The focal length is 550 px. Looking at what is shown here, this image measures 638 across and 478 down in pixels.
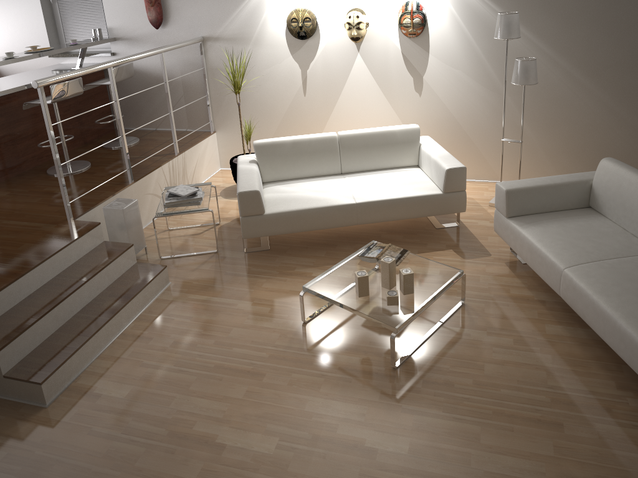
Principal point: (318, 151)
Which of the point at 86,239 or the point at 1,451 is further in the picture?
the point at 86,239

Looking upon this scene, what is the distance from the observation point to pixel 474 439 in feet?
8.19

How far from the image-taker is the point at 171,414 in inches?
109

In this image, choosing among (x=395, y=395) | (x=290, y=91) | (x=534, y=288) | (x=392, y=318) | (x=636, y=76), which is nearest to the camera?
(x=395, y=395)

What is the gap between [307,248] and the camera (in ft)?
14.2

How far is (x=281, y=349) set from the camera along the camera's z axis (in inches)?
125

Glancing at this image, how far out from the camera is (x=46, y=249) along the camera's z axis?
361 centimetres

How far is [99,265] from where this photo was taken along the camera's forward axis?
144 inches

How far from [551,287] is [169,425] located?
2.26 m

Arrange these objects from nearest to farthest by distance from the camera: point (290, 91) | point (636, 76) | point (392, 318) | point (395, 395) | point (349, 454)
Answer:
point (349, 454) → point (395, 395) → point (392, 318) → point (636, 76) → point (290, 91)

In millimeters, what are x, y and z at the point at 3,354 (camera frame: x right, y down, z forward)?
(-1677, 1078, 2899)

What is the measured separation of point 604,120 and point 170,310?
157 inches

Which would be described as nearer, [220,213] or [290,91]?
[220,213]

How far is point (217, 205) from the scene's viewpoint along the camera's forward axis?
15.7 ft

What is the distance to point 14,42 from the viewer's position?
6536 mm

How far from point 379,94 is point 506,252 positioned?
2.05 metres

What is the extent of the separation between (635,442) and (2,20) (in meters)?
7.16

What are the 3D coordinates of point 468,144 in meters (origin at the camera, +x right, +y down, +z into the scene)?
(1.46, -0.07, 5.32)

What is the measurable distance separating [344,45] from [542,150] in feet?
7.00

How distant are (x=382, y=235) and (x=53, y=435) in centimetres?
264

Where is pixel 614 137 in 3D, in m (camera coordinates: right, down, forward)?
(2.66, -0.13, 4.91)

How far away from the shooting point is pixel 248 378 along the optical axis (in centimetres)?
298

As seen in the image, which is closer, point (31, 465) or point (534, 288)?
point (31, 465)
